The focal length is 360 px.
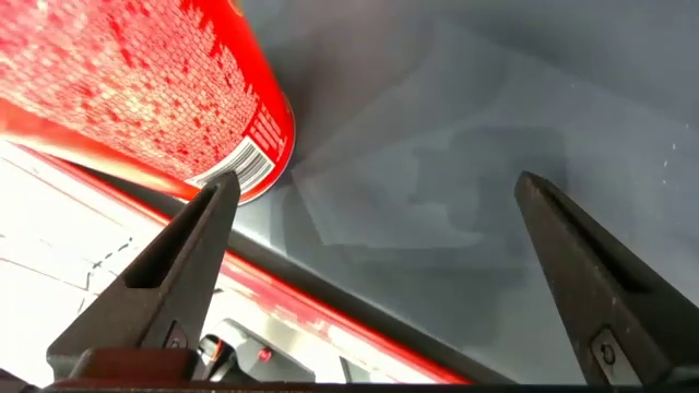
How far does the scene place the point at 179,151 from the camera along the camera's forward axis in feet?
0.351

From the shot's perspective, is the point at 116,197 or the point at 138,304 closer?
the point at 138,304

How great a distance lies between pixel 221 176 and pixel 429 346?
107 millimetres

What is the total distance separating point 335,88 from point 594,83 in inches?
4.73

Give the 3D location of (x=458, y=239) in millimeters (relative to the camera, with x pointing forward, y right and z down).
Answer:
(150, 47, 19)

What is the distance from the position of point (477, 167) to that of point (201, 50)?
0.388 ft

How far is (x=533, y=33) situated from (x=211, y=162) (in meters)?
0.159

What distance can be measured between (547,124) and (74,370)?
180 millimetres

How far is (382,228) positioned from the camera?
0.153 m

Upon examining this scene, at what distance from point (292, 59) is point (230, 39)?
0.082 meters

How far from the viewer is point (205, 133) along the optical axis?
107 mm

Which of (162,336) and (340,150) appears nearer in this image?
(162,336)

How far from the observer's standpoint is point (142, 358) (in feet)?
0.205

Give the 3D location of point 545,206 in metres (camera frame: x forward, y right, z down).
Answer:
(0.105, 0.058, 0.003)

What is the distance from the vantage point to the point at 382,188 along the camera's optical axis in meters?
0.156

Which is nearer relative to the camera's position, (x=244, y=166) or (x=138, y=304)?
(x=138, y=304)

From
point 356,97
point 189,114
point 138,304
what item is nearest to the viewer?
point 138,304

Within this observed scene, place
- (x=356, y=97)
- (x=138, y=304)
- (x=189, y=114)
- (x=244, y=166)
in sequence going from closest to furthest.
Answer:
(x=138, y=304), (x=189, y=114), (x=244, y=166), (x=356, y=97)

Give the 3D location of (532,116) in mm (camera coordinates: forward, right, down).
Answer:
(162, 85, -36)

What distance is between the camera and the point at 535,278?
0.146 meters

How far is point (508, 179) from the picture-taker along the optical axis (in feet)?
0.511

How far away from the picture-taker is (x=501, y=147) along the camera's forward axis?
0.522ft

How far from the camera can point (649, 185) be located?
15.4 centimetres
